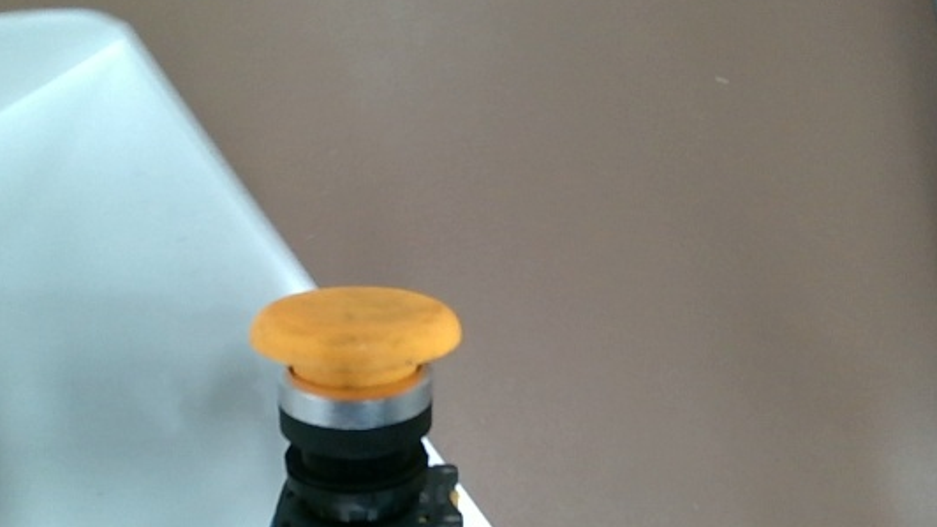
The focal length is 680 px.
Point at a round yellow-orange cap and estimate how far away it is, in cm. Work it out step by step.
Position in the image: (344, 339)
Opposite edges: (250, 342), (458, 342)
Span in pixels = 458 - 250 = 208 px
Real span ≈ 3.9 cm
Depth = focal length × real span / span in pixels = 680 × 3.9 / 208 = 12.8 cm
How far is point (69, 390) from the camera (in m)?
0.264
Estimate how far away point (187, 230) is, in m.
0.273
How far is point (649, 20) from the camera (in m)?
0.521
